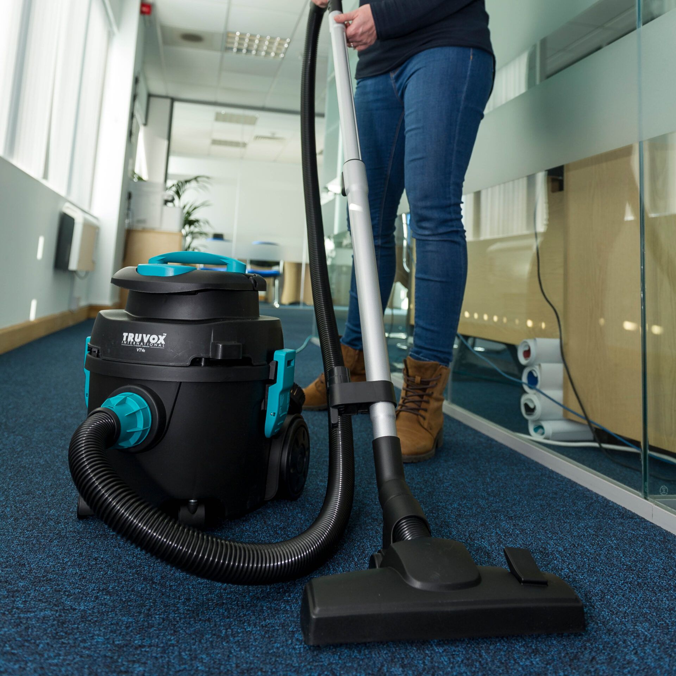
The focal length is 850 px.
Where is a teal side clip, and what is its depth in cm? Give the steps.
Position in the image: (280, 392)
Endpoints: (269, 438), (288, 349)
Span in the image = sqrt((288 - 269)**2 + (438 - 349)**2) = 91 px
Physical span ~ 13.1 cm
Distance = focal length * physical span / span in the image = 850 * 13.1 / 91 = 122.4 cm
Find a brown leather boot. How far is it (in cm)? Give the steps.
Position in the image: (421, 410)
Endpoints: (417, 461), (425, 362)
Span in the image = sqrt((425 - 417)**2 + (461 - 362)**2) = 99 px
Physical span ~ 20.0 cm
Distance = focal length * physical span / span in the image = 850 * 20.0 / 99 = 171.7 cm
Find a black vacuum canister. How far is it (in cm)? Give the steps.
Position in the image: (200, 389)
Endpoints: (155, 257), (241, 513)
Span in the image = sqrt((241 - 155)**2 + (513 - 257)**2) = 270 px
Physical span ~ 36.8 cm
Distance = focal length * physical span / span in the image = 850 * 36.8 / 270 = 115.9 cm
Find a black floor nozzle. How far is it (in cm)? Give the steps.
Position in the image: (437, 598)
Endpoints: (303, 602), (574, 594)
Span in the image = sqrt((574 - 303)**2 + (602 - 594)**2) = 271 px
Physical span ~ 30.8 cm
Distance = focal length * physical span / span in the image = 850 * 30.8 / 271 = 96.6 cm
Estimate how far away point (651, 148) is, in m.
1.405
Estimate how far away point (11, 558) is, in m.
1.123
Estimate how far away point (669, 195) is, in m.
1.383
